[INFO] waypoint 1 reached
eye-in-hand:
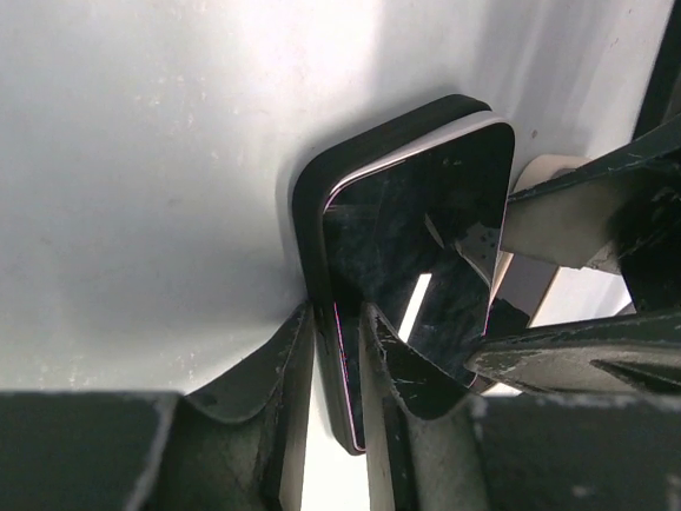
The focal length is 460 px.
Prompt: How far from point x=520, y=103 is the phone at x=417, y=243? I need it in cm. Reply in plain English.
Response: They're about 8.0 centimeters apart.

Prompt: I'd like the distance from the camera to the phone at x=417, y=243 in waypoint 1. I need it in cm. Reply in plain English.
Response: 14.6 centimeters or so.

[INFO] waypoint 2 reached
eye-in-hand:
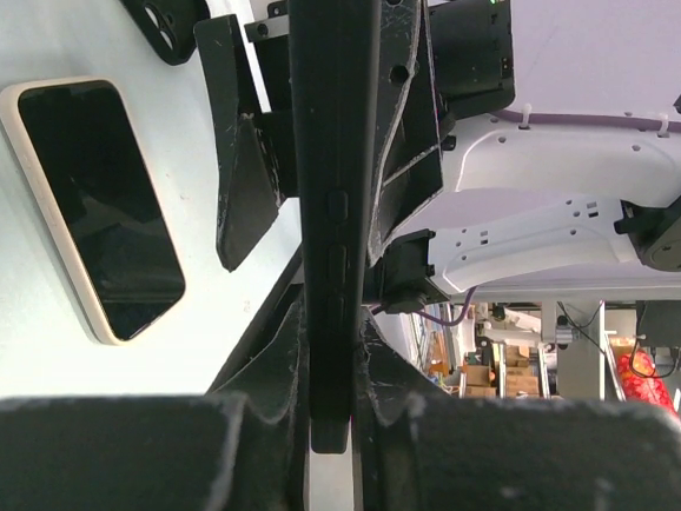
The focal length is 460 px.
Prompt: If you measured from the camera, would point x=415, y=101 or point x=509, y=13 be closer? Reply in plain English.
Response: Point x=415, y=101, I think.

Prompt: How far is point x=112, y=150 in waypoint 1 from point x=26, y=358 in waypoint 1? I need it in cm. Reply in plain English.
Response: About 4.9 centimeters.

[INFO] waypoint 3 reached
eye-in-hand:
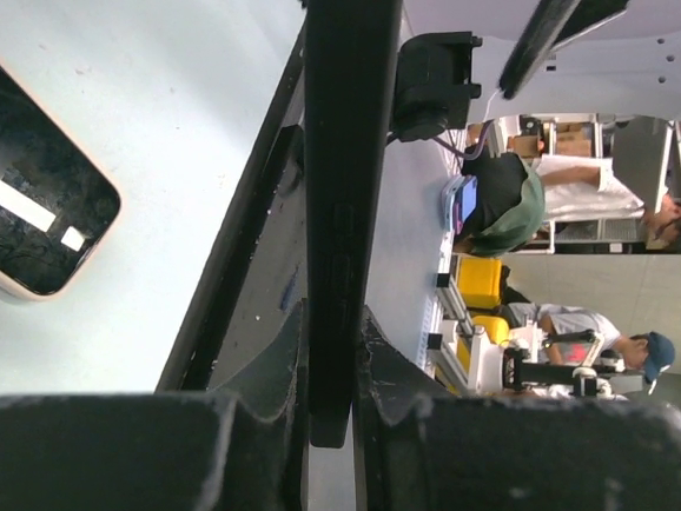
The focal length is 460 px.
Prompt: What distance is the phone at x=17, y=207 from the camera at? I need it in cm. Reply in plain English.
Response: Maybe 20.6 centimeters.

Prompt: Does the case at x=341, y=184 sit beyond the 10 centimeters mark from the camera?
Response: no

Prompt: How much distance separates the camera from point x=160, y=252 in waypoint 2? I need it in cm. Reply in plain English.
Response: Roughly 30.2 centimeters from the viewpoint.

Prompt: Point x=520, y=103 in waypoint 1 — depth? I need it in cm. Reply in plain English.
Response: Estimated at 18.0 centimeters.

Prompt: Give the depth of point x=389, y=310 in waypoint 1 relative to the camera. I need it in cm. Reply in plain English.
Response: The camera is 15.8 centimeters from point x=389, y=310 in waypoint 1.

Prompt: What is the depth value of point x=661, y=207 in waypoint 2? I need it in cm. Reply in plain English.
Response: I'd estimate 35.3 centimeters.

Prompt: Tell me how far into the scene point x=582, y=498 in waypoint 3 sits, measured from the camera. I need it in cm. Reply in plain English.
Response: Close to 3.0 centimeters.

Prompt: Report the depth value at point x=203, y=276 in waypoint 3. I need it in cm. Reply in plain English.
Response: 32.9 centimeters from the camera.

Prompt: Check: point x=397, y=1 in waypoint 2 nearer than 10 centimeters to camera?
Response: no

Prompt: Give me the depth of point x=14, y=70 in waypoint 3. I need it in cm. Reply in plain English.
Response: About 21.5 centimeters.

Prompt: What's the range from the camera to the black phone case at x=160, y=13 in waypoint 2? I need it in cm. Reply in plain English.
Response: Around 32.1 centimeters.

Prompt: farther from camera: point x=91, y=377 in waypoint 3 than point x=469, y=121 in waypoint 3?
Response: no

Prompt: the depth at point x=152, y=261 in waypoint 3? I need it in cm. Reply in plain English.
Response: Around 28.7 centimeters.

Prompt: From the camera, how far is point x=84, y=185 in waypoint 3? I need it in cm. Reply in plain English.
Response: Maybe 23.4 centimeters.

